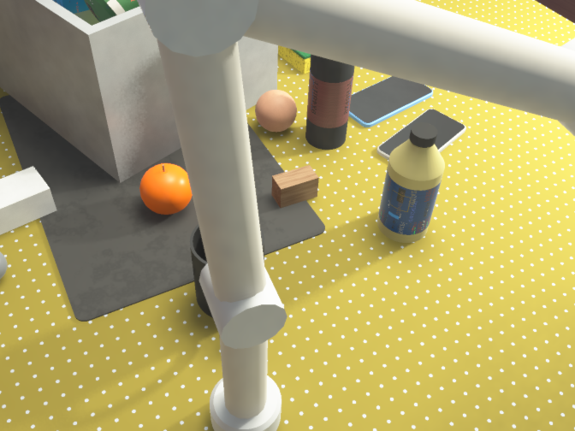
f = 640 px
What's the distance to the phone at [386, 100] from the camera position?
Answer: approximately 1.000 meters
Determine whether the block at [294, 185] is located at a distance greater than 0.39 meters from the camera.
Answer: yes
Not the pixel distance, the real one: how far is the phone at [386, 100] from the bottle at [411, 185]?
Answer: approximately 0.304 meters
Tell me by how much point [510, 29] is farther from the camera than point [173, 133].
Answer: approximately 0.300 meters
